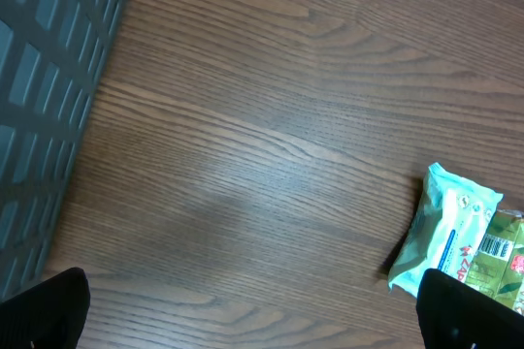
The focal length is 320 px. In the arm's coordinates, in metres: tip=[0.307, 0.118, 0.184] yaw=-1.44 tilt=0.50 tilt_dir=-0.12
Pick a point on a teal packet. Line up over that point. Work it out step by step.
Teal packet: pixel (458, 203)
Where the gripper would land: (218, 217)
Error right in the picture ≈ 0.214 m
Error up in the picture ≈ 0.014 m
Picture right, in the arm's axes = (cos(yaw), sin(yaw)) = (cos(-1.44), sin(-1.44)) = (0.130, -0.991)
Picture up, in the arm's axes = (-sin(yaw), cos(yaw)) = (0.991, 0.130)
Move = error right × picture right + error up × picture up = 0.214 × (0.130, -0.991) + 0.014 × (0.991, 0.130) = (0.042, -0.210) m
New position = tip + move = (0.307, 0.118) + (0.042, -0.210) = (0.349, -0.092) m
Distance to move = √(0.042² + (-0.210)²) = 0.214 m
Already lined up (within 0.02 m)? 0.214 ≥ 0.02, so no
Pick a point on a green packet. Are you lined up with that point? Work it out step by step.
Green packet: pixel (512, 272)
Where the gripper would land: (218, 217)
Error right in the picture ≈ 0.274 m
Error up in the picture ≈ -0.051 m
Picture right, in the arm's axes = (cos(yaw), sin(yaw)) = (cos(-1.44), sin(-1.44)) = (0.130, -0.991)
Picture up, in the arm's axes = (-sin(yaw), cos(yaw)) = (0.991, 0.130)
Move = error right × picture right + error up × picture up = 0.274 × (0.130, -0.991) + (-0.051) × (0.991, 0.130) = (-0.015, -0.278) m
New position = tip + move = (0.307, 0.118) + (-0.015, -0.278) = (0.292, -0.160) m
Distance to move = √((-0.015)² + (-0.278)²) = 0.278 m
Lined up (within 0.02 m)? 0.278 ≥ 0.02, so no
